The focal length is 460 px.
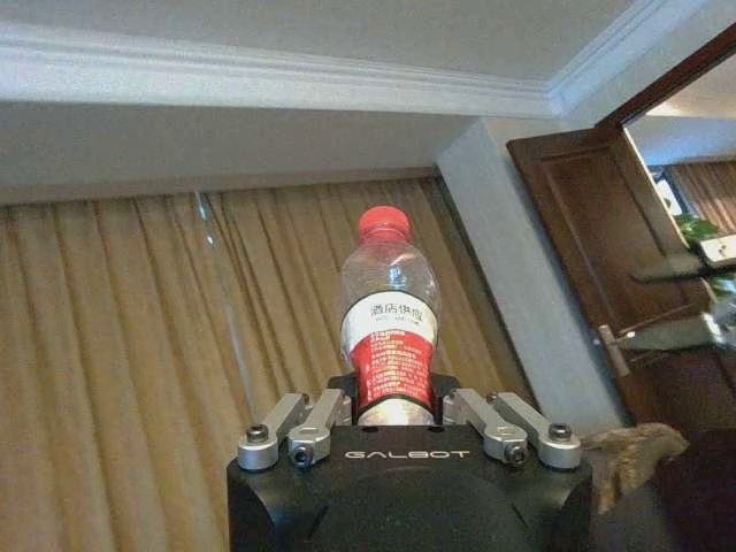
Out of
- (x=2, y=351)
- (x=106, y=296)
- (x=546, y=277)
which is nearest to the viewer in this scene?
(x=2, y=351)

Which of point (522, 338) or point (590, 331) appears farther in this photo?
point (522, 338)

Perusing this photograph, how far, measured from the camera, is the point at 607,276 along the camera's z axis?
220.8cm

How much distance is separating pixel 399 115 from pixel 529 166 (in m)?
0.70

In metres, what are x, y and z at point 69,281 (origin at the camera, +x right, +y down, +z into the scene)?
(-1.330, -0.005, 1.987)

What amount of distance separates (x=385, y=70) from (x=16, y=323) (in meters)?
1.97

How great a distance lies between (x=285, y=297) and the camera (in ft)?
8.16

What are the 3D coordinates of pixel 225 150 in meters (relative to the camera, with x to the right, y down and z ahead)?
(-0.651, -0.598, 2.039)

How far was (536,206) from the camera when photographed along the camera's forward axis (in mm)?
2241

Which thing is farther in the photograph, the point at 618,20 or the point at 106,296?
the point at 618,20

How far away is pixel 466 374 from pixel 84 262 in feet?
7.05

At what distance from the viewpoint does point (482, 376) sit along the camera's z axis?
2.90m

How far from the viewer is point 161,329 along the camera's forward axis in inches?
82.35

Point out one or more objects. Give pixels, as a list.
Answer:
- bottle [390,328]

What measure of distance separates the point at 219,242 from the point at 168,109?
0.85 meters

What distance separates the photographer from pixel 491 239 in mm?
2562

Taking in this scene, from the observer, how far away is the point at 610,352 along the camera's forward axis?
2058 mm

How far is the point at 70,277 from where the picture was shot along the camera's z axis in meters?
1.99
